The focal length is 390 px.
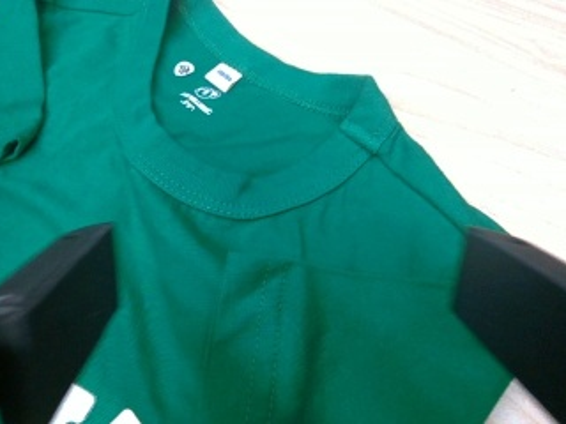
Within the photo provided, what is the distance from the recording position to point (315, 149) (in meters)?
0.164

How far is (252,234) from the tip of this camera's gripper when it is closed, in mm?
35

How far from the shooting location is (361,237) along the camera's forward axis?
0.147m

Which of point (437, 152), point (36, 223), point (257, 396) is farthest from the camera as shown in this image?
point (437, 152)

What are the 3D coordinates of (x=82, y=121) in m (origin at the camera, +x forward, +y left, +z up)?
(0.168, 0.092, 0.042)

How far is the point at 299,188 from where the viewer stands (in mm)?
155

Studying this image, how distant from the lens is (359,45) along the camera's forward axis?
0.197 m

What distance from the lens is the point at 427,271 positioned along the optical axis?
0.142 meters

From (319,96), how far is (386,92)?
3.2 centimetres

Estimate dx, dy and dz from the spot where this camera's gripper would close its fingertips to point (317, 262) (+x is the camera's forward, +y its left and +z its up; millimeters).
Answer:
(29, -14, -12)

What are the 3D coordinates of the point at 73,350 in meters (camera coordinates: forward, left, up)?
(0.065, 0.037, -0.025)

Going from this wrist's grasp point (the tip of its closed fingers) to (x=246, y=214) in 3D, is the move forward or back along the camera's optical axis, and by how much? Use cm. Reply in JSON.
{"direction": "forward", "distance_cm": 3.6}

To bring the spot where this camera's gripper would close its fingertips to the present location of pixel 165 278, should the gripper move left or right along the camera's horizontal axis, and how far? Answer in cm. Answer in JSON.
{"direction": "left", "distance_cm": 4.1}

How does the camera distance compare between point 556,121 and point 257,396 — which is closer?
point 257,396

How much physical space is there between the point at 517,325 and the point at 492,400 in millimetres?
64

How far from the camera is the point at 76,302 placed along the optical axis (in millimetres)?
67

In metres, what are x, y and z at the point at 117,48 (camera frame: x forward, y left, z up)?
(0.190, 0.085, 0.084)

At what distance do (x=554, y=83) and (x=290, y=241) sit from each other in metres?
0.146

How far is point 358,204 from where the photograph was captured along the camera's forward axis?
15.3 cm

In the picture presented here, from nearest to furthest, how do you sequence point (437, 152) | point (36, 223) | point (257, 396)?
point (257, 396)
point (36, 223)
point (437, 152)

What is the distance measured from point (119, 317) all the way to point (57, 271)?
75 mm

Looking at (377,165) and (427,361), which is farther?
(377,165)

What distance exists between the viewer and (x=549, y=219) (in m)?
0.155

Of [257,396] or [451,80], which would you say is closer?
[257,396]

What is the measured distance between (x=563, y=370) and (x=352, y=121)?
0.122 metres

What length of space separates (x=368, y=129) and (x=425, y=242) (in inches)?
2.09

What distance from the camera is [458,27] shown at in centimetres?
20.4
